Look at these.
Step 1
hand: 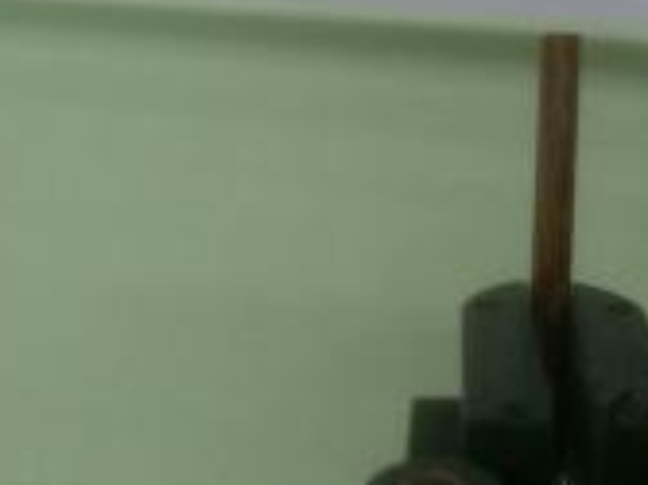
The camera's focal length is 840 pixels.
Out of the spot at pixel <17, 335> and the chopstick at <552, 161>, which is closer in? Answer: the chopstick at <552, 161>
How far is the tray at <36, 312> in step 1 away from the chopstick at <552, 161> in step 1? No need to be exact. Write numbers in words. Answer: one hundred seven millimetres
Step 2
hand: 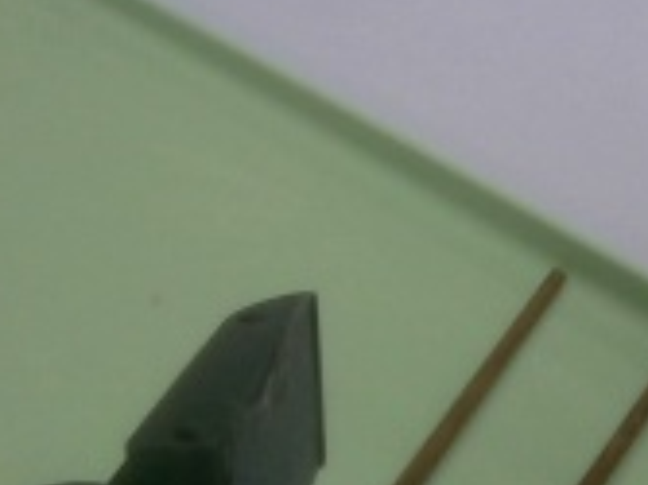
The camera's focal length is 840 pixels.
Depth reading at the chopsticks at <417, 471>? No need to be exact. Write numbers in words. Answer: one hundred ninety-five millimetres
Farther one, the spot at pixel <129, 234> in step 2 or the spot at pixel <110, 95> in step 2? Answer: the spot at pixel <110, 95> in step 2
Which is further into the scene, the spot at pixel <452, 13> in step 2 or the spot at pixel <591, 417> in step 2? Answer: the spot at pixel <452, 13> in step 2
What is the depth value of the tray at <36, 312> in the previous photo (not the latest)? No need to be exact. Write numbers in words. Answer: one hundred seventy-six millimetres
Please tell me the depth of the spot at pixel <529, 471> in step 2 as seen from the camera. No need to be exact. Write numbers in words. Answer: one hundred ninety-one millimetres
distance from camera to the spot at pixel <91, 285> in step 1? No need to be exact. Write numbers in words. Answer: one hundred seventy-one millimetres
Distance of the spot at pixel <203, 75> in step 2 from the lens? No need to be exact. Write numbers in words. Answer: three hundred ten millimetres
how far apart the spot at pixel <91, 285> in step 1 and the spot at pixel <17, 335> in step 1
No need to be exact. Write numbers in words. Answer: twenty millimetres
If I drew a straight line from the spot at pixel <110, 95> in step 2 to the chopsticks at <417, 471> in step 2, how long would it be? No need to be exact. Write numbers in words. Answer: one hundred eighty-two millimetres
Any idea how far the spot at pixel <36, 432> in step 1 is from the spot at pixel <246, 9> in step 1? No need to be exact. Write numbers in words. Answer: ninety-two millimetres
